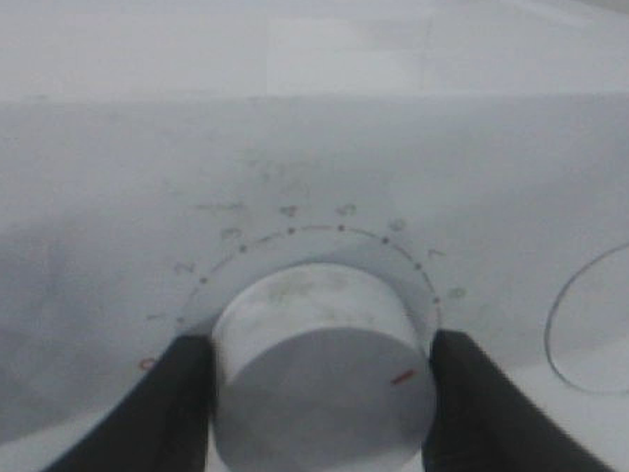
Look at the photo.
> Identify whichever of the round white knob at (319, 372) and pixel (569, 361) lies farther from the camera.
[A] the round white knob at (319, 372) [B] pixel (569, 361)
[B]
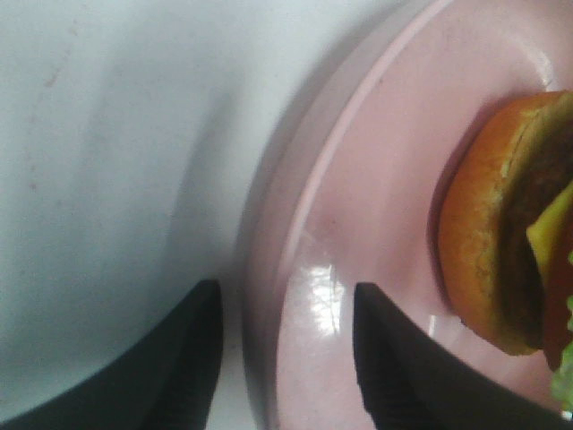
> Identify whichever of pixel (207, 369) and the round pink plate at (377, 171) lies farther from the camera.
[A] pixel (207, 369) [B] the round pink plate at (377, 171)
[B]
